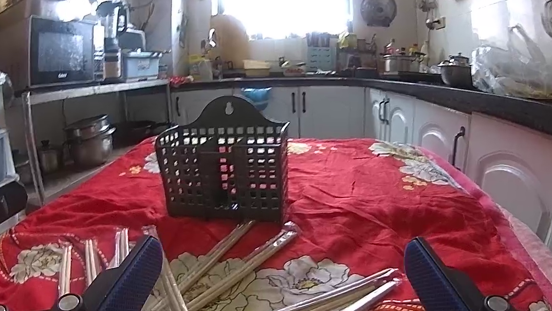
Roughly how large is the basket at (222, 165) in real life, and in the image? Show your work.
Actual size ≈ 17.5 cm
Edge pixels: (218, 217), (224, 96)
Size in pixels = √((224 - 218)² + (217 - 96)²) = 121 px
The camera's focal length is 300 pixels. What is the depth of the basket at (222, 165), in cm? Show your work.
Distance = focal length · actual size / size in pixels = 300 · 17.5 / 121 = 43.4 cm
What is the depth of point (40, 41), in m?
0.732
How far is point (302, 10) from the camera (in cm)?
227.1
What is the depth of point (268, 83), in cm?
180.3
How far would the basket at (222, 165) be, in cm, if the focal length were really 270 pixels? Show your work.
Distance = focal length · actual size / size in pixels = 270 · 17.5 / 121 = 39.0 cm
